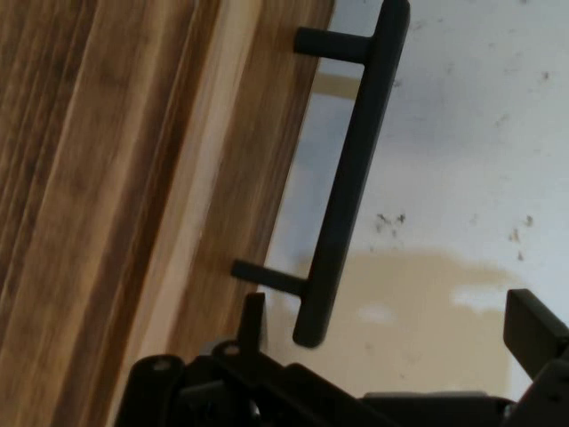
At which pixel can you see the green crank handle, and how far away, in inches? This photo doesn't show any green crank handle.
The handle at 342,187 is less than 5.5 inches from camera, true? (yes/no) no
distance from camera to the surface at 246,101? Answer in a sentence. The distance between the camera and the surface at 246,101 comes out to 9.9 inches.
Give me the range from the camera to the surface at 321,294. Answer in a sentence. The surface at 321,294 has a depth from the camera of 10.6 inches.
